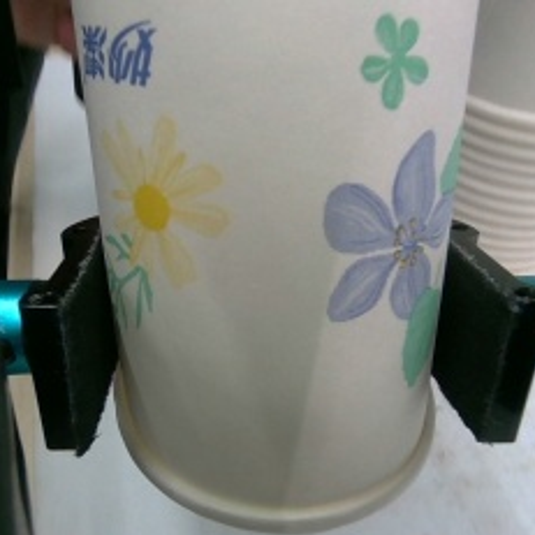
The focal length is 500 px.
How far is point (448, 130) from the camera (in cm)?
7.3
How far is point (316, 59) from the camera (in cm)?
6.1
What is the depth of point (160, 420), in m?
0.089
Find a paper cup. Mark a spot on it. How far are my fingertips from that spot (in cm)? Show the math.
Where the fingertips would meet: at (263, 316), depth ≈ 11.2 cm
Paper cup: at (276, 107), depth ≈ 6.3 cm
Ahead = object depth − fingertip depth = 6.3 − 11.2 = -4.9 cm
Right of the fingertips ≈ -0.2 cm
Down from the fingertips ≈ -3.0 cm
Total distance = √(ahead² + right² + down²) = √((-4.9)² + (-0.2)² + (-3.0)²) = 5.7 cm
